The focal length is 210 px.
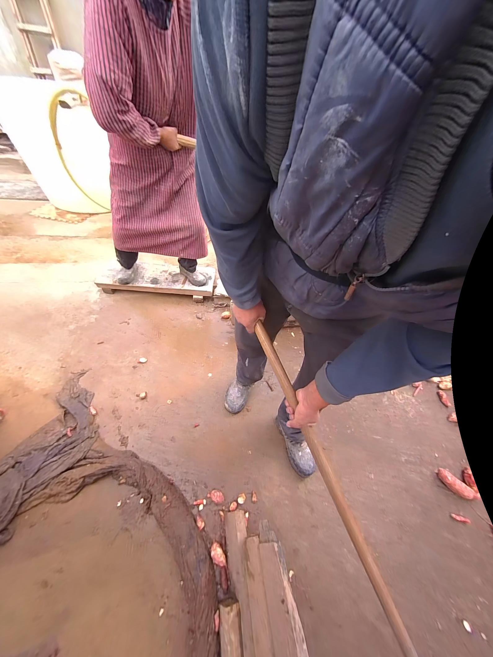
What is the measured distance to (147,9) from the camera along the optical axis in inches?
27.33

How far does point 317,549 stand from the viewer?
0.802 m

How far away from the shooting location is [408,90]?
9.7 centimetres

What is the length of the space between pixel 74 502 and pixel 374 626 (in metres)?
1.190

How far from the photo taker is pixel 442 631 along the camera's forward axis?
71.3 cm

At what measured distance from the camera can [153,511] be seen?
834 mm

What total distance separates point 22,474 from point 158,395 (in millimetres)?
576

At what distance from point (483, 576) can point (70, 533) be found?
1604 mm

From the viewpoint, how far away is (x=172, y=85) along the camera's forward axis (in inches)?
34.51

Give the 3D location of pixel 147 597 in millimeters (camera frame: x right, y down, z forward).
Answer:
(-336, 910, 710)

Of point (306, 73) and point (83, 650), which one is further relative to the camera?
point (83, 650)

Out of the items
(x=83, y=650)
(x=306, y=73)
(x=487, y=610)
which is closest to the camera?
(x=306, y=73)

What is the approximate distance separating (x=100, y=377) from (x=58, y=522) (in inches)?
24.55

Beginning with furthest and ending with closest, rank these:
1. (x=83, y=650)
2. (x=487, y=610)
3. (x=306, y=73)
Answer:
(x=487, y=610) → (x=83, y=650) → (x=306, y=73)

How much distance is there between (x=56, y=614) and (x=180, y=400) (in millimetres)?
760

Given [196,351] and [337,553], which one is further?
[196,351]

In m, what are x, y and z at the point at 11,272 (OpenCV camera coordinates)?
(-2.071, -0.491, 1.856)

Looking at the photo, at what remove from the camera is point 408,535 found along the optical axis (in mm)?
883

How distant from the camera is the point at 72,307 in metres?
1.581

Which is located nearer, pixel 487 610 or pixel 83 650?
pixel 83 650

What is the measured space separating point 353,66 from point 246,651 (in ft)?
3.925

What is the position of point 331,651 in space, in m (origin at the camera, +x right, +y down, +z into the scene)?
(0.269, 1.018, 0.662)

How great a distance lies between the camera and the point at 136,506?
0.863 meters
